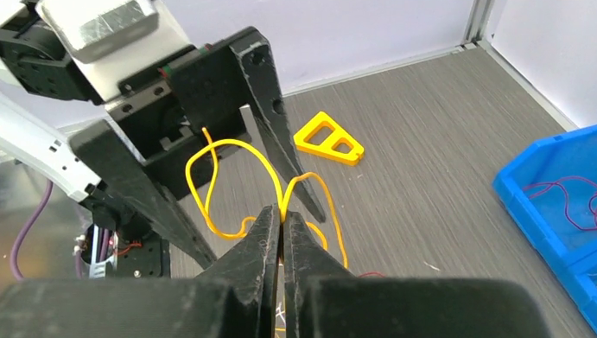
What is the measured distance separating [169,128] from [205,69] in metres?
0.05

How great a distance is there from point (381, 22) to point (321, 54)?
141 millimetres

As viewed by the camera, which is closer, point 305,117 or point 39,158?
point 39,158

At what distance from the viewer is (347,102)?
2.476 feet

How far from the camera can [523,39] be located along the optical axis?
744mm

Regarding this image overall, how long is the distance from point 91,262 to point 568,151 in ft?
2.43

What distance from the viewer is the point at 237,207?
62.7 cm

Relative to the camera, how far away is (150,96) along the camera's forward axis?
0.685 feet

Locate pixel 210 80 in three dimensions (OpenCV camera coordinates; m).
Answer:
(-0.052, -0.051, 0.218)

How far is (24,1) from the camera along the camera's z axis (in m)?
0.30

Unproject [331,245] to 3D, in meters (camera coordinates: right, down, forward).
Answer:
(0.049, 0.116, 0.568)

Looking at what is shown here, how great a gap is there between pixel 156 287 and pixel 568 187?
2.263 feet

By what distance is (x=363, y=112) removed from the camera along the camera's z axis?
0.73m

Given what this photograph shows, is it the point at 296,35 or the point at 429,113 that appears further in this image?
the point at 296,35

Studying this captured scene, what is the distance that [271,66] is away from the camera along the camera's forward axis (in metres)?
0.22

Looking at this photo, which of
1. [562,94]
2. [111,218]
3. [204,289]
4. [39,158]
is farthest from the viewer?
[562,94]

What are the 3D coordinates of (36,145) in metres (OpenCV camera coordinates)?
(-0.323, -0.029, 0.449)

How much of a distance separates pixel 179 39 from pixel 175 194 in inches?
4.16

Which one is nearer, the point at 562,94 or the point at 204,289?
the point at 204,289

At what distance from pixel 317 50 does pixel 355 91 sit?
0.13 m

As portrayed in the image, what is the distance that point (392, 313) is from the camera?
0.107 ft

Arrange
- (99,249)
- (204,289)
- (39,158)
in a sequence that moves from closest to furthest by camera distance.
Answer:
(204,289) → (39,158) → (99,249)

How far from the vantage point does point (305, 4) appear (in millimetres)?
727
